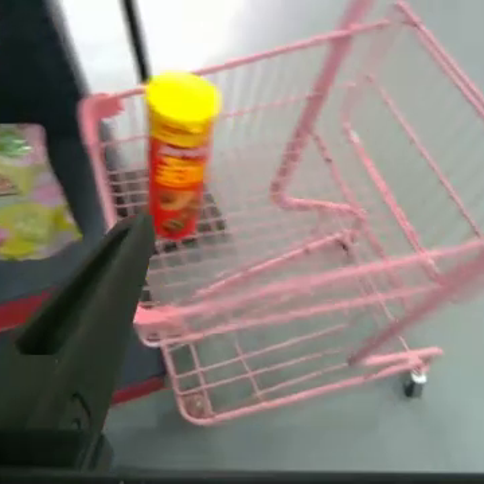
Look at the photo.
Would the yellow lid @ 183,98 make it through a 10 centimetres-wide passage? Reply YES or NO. YES
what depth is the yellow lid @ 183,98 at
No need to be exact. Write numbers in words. forty-two centimetres
